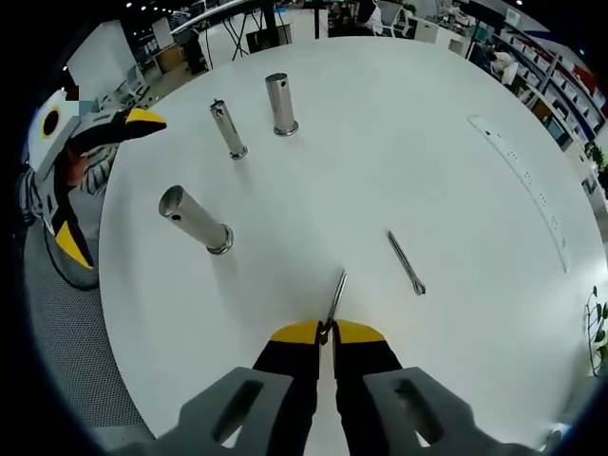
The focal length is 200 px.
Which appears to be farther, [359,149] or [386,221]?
[359,149]

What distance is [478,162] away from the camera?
0.17 metres

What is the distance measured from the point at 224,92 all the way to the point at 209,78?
0.13 m

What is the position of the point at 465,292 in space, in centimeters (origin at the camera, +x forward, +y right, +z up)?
(12.4, 11.9, -4.8)

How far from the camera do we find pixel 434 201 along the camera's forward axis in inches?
6.08

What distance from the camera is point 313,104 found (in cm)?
21.0

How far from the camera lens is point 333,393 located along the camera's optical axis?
0.341 feet

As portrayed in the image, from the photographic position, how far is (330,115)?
7.87 inches

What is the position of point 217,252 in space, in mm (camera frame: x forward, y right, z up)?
(142, -77, -15)

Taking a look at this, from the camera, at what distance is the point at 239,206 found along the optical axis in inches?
6.29

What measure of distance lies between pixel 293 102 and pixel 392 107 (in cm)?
12.6

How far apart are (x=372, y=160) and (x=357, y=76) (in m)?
0.19

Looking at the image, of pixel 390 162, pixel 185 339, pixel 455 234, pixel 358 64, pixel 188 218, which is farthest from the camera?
pixel 358 64

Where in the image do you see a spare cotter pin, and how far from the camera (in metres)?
[406, 263], 0.134 metres

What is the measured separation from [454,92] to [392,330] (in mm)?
410

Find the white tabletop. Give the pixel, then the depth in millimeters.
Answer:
[427, 142], 182 millimeters

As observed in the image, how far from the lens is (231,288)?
13.5 centimetres

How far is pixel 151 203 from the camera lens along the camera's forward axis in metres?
0.17
